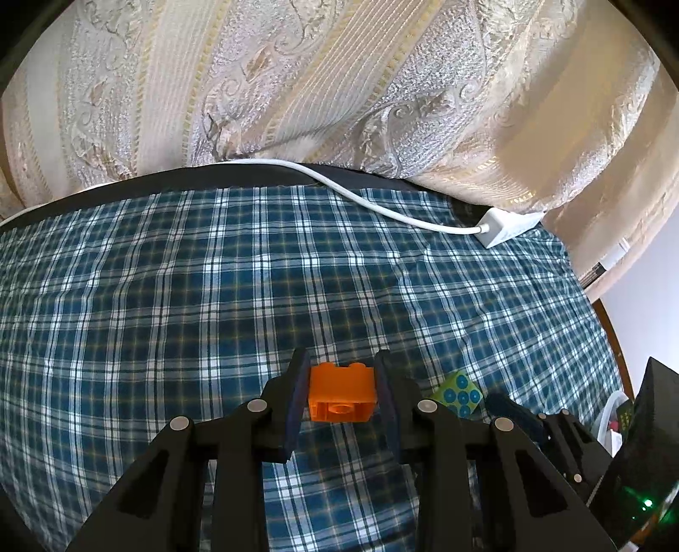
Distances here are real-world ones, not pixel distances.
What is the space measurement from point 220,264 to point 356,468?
0.171 meters

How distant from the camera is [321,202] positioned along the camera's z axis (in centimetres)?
25.1

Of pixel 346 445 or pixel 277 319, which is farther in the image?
pixel 277 319

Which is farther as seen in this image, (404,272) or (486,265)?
(486,265)

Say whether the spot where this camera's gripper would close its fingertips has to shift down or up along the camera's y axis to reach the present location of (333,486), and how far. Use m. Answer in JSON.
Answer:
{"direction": "down", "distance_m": 0.081}

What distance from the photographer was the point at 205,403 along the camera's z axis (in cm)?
13.0

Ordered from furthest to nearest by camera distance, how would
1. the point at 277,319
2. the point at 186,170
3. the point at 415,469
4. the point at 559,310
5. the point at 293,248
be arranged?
1. the point at 559,310
2. the point at 186,170
3. the point at 293,248
4. the point at 277,319
5. the point at 415,469

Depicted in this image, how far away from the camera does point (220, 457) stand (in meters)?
0.053

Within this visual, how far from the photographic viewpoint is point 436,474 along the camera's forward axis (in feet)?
0.158

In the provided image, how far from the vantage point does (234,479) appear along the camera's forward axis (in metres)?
0.047

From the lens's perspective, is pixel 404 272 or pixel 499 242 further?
pixel 499 242

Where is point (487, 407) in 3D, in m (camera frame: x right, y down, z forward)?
(0.115, 0.094, 0.165)

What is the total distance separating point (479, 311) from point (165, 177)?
357 mm

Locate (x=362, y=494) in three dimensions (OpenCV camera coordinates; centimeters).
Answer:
(1.3, 12.4, 11.9)

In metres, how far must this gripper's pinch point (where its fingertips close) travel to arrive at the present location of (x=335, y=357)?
0.039

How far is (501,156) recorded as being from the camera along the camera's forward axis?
10.42 inches

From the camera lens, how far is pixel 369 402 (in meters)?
0.114

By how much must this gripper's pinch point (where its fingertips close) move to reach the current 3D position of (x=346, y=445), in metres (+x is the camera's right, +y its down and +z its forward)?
(0.004, 0.060, 0.006)

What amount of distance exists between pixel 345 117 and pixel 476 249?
0.203 m

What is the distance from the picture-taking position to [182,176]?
229mm

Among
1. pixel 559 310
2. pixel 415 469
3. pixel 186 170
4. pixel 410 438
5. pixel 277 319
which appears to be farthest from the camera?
pixel 559 310

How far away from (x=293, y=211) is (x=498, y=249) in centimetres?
25.3

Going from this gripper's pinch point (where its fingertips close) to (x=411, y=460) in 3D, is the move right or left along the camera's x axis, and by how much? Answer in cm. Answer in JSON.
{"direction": "right", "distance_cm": 2.2}

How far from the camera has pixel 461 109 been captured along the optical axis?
16.7cm

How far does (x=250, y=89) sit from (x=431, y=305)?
0.253m

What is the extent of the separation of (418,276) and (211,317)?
172 mm

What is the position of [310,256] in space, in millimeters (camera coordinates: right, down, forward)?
(-24, -25, 207)
